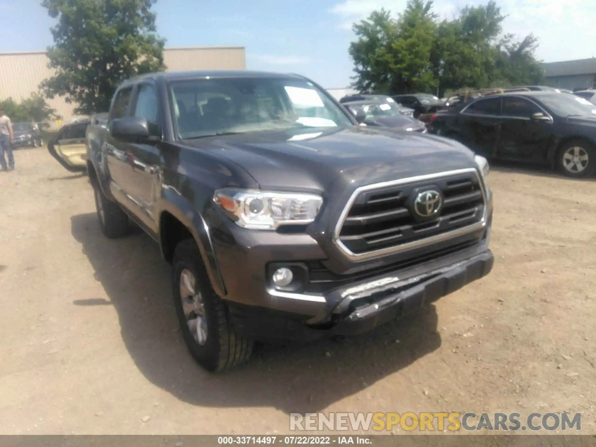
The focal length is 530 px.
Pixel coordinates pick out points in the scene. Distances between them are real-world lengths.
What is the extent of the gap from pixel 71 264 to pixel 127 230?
99cm

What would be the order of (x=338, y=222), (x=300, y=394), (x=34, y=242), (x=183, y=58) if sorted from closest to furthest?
1. (x=338, y=222)
2. (x=300, y=394)
3. (x=34, y=242)
4. (x=183, y=58)

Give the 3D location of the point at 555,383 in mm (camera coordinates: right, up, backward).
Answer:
(1557, -969, -3199)

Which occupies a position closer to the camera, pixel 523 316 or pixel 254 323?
pixel 254 323

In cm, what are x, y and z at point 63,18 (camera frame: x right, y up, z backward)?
(-1269, 1108, -2856)

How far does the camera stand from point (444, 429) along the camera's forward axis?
291 cm

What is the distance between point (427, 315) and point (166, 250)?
207 cm

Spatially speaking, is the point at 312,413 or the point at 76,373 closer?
the point at 312,413

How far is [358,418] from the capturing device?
9.94 feet

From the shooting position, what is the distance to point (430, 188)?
304 centimetres

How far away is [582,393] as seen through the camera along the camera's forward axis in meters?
3.10

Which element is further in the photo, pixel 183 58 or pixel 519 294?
pixel 183 58

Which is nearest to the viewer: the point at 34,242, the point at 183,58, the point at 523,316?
the point at 523,316

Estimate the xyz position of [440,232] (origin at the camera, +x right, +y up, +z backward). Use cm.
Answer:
(85, -5, -316)

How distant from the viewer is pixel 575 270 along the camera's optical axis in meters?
4.86

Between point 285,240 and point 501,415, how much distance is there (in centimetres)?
158

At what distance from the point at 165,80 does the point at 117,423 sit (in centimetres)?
256

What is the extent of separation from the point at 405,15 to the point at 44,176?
34.5 metres

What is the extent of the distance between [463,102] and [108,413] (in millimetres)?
11988

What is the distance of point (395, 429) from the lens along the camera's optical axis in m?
2.93

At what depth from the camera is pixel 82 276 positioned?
5566mm

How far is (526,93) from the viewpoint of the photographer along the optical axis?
34.3 ft

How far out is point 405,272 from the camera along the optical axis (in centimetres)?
304
